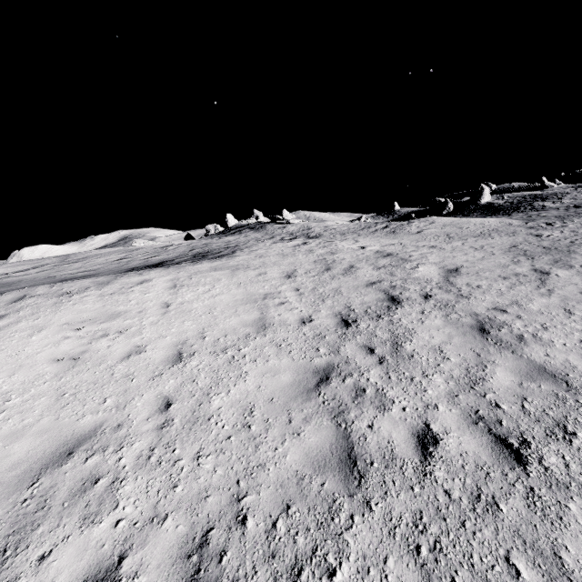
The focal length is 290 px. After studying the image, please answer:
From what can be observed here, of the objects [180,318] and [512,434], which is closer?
[512,434]

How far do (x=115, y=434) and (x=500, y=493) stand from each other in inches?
206

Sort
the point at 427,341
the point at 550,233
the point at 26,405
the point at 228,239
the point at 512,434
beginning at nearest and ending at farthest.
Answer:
the point at 512,434 → the point at 26,405 → the point at 427,341 → the point at 550,233 → the point at 228,239

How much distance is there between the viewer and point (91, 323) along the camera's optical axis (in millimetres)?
7484

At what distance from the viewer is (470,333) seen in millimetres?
6719

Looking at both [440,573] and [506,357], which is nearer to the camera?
[440,573]

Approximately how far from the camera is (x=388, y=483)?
3582 mm

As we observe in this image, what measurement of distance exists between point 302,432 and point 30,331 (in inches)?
277

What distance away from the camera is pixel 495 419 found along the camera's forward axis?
4.38 m

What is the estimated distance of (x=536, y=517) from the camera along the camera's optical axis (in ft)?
10.3

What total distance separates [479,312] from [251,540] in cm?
738

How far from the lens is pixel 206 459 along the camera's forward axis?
407cm

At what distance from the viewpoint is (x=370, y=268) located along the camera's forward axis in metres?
12.4

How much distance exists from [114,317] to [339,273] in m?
7.94

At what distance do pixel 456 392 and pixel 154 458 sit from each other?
16.0 feet

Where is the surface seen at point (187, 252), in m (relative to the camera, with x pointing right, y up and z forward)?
(-7.65, 2.86, 21.56)

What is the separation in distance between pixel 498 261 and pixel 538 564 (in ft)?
40.0

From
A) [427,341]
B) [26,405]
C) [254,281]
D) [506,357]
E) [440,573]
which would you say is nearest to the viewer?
[440,573]

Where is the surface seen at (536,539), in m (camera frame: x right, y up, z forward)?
(2.49, -2.52, 2.95)

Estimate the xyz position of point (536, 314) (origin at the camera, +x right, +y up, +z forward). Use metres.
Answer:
(6.17, -0.58, 7.30)

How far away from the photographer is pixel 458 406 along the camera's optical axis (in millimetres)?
4695

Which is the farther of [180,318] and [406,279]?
[406,279]

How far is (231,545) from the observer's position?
310 cm
